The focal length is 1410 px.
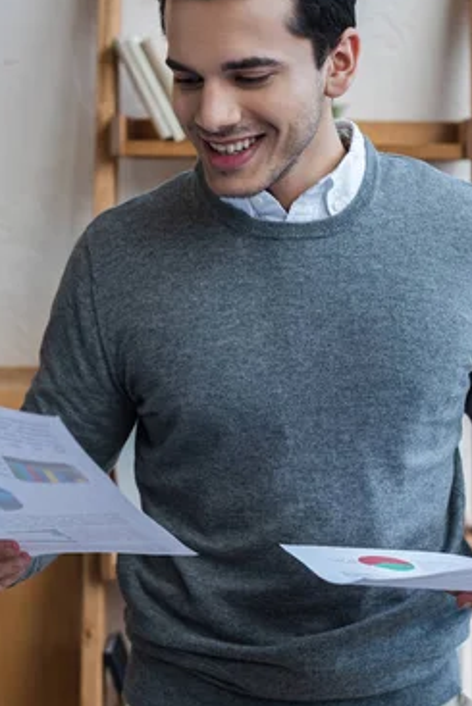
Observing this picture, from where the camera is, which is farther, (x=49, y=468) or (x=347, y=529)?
(x=347, y=529)

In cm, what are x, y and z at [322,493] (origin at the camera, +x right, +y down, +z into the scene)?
(9, 15, 148)

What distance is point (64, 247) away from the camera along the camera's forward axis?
9.16 feet

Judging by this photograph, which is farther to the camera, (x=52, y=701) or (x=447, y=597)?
(x=52, y=701)

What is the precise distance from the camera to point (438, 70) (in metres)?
2.74

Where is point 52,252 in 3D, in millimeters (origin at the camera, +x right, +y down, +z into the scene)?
(-362, -198, 2795)

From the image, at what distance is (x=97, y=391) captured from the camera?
1.56 metres

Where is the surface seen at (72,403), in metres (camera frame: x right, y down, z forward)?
(-0.18, 0.06, 1.57)

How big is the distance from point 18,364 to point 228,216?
4.41 ft

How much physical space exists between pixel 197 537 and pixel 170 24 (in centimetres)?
55

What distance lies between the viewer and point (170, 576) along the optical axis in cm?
156

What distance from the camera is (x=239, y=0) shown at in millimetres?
1441

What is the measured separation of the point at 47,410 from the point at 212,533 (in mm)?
233

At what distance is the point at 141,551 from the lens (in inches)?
50.9

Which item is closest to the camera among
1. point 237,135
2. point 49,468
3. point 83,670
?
point 49,468

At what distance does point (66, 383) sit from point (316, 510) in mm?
315

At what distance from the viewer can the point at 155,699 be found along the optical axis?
61.1 inches

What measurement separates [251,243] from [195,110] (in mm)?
169

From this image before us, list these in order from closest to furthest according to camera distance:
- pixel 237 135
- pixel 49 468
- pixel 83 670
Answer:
pixel 49 468
pixel 237 135
pixel 83 670

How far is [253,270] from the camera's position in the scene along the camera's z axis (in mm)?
1530

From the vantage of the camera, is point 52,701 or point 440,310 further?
point 52,701

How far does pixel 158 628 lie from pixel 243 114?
561 millimetres

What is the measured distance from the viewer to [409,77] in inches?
108
